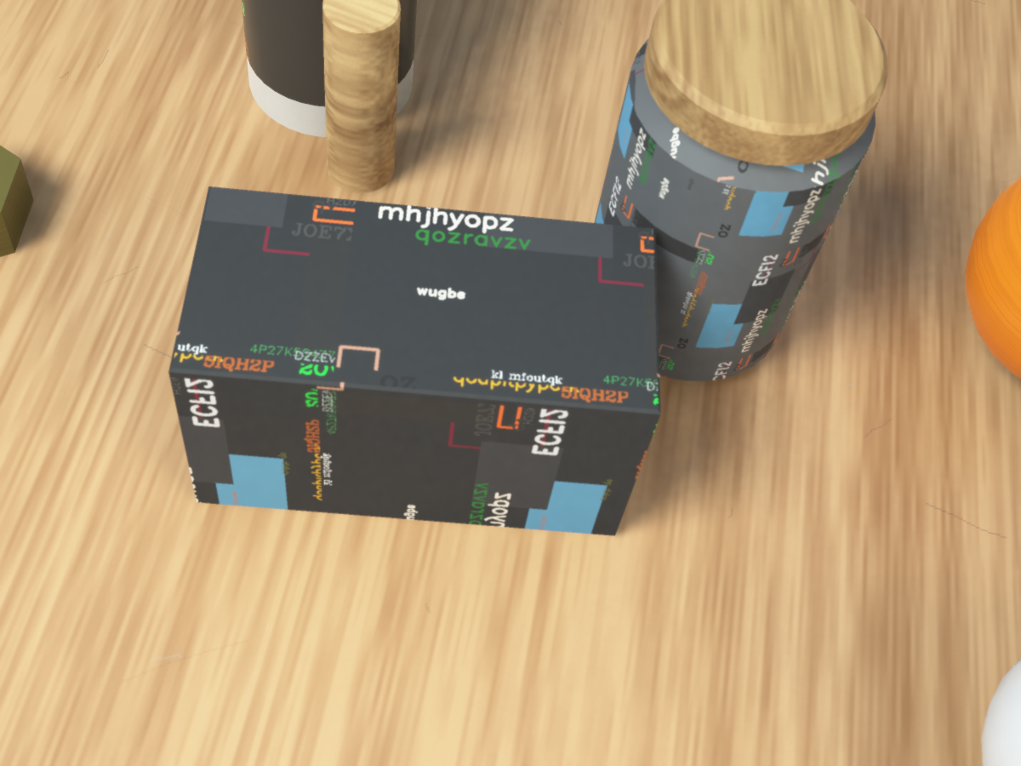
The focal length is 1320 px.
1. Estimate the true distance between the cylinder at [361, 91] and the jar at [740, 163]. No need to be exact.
approx 132 millimetres
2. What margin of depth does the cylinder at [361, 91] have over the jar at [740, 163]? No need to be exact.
71 millimetres more distance.
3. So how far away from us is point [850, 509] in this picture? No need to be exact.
I'd estimate 400 millimetres.
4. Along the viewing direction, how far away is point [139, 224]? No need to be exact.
Its depth is about 432 millimetres.
